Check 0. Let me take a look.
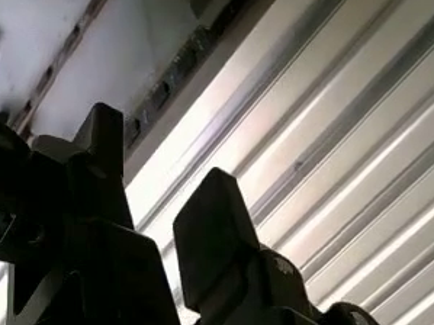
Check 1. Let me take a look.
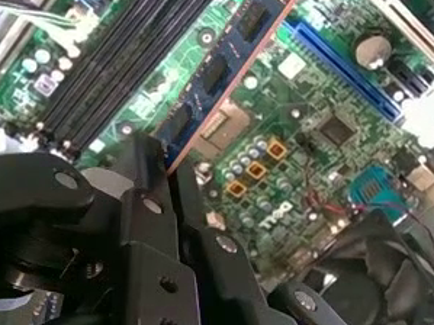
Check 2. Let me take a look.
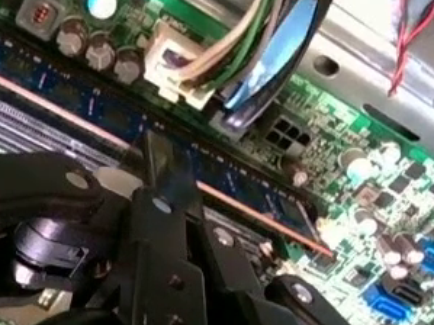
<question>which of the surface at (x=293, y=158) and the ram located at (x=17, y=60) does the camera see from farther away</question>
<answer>The surface at (x=293, y=158).</answer>
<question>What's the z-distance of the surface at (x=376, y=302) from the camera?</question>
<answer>~8.8 inches.</answer>
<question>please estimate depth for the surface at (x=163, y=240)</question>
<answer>~4.3 inches.</answer>
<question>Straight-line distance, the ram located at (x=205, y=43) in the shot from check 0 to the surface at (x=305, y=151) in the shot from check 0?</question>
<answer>~2.9 inches.</answer>
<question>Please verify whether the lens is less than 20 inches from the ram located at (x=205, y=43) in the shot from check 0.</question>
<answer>Yes.</answer>
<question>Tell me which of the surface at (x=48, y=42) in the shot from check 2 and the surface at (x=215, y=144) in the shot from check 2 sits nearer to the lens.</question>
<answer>The surface at (x=48, y=42) in the shot from check 2.</answer>
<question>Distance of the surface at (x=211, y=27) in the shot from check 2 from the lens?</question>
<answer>~6.9 inches.</answer>
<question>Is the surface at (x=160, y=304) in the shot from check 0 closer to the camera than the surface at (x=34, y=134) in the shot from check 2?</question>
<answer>Yes.</answer>
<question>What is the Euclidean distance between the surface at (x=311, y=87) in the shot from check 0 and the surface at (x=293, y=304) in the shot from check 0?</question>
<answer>~5.1 inches.</answer>
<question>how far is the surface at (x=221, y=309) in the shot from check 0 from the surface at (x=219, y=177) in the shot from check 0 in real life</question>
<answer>~1.5 inches.</answer>
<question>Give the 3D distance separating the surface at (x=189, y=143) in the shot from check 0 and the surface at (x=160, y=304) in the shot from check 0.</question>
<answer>~5.9 inches.</answer>
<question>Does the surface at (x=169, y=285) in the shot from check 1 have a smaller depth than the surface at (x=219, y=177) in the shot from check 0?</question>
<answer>Yes.</answer>
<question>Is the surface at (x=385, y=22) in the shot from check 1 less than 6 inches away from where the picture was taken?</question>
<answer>No.</answer>
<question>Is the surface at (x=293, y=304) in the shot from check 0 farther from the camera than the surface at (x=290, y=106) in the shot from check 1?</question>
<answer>No.</answer>
